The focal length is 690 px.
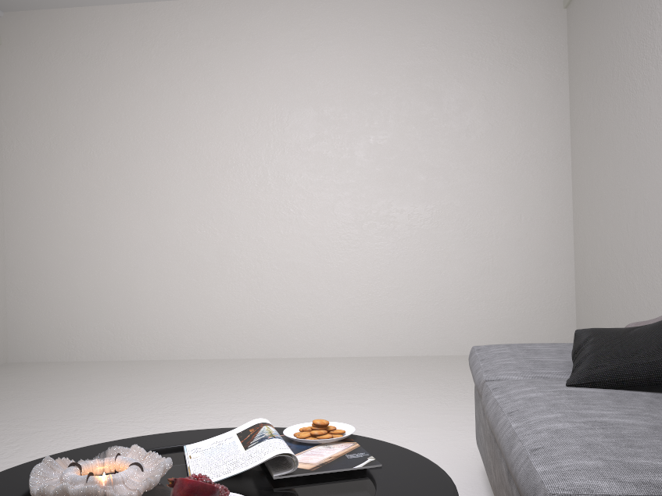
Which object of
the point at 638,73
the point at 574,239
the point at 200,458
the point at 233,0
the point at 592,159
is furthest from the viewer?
the point at 233,0

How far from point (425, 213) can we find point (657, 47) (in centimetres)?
252

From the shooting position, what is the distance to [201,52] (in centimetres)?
620

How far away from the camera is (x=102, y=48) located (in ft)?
20.7

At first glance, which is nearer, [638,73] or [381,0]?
[638,73]

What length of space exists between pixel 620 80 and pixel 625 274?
1.25 m

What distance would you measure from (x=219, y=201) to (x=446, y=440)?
140 inches

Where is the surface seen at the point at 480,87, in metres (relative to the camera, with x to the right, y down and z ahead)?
(1.28, -1.37, 5.92)

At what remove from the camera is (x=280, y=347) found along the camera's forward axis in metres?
6.09

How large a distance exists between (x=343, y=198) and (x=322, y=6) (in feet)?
5.54

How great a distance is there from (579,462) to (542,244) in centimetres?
469

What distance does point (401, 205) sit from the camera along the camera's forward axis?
5989mm

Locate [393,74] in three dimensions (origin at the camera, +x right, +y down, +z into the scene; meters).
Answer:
(0.54, -1.50, 6.01)

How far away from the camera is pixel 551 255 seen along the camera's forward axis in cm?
584

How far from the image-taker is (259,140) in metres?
6.13

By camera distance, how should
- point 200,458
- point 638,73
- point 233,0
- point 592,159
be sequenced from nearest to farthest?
point 200,458 → point 638,73 → point 592,159 → point 233,0

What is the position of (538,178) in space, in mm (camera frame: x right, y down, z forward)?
(1758, -590, 5862)

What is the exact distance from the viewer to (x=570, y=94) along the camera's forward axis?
580 centimetres

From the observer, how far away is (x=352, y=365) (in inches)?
219

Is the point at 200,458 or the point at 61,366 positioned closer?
the point at 200,458

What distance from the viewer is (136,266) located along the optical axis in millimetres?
6246

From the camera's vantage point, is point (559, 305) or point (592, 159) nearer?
point (592, 159)

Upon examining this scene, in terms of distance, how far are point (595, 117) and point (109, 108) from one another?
4139 millimetres
